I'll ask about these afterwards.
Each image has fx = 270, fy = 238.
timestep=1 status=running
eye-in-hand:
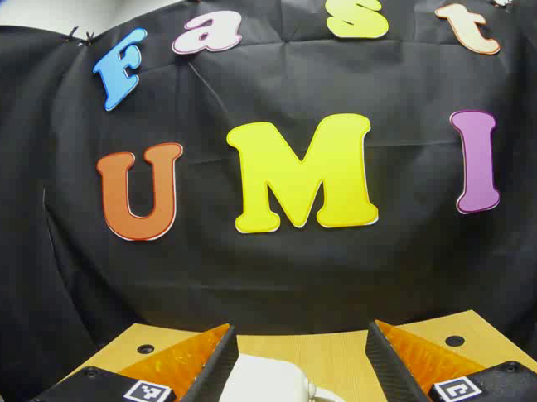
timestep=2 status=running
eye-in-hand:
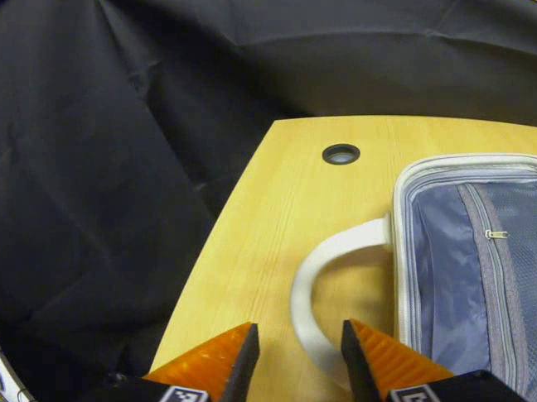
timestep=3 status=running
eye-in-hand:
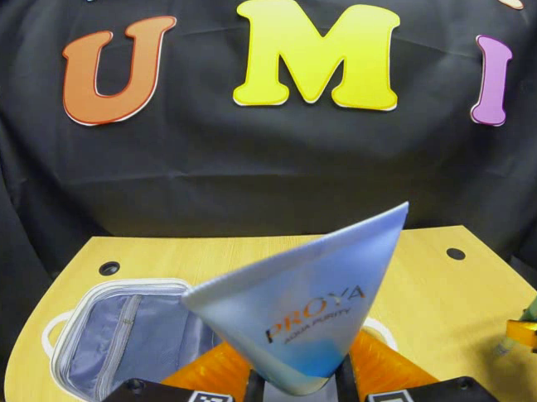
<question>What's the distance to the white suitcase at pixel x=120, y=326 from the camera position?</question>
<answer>0.330 metres.</answer>
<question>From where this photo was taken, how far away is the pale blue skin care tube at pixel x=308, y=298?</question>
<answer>0.069 metres.</answer>
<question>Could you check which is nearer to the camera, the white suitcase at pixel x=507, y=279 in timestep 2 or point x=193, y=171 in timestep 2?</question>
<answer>The white suitcase at pixel x=507, y=279 in timestep 2.</answer>
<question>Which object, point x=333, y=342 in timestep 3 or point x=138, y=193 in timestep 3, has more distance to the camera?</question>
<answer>Point x=138, y=193 in timestep 3.</answer>
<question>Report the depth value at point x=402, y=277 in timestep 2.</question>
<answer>0.145 metres.</answer>
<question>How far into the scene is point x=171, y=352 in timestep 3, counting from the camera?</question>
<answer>0.293 metres.</answer>
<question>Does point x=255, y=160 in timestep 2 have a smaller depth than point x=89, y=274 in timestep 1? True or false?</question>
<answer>True.</answer>
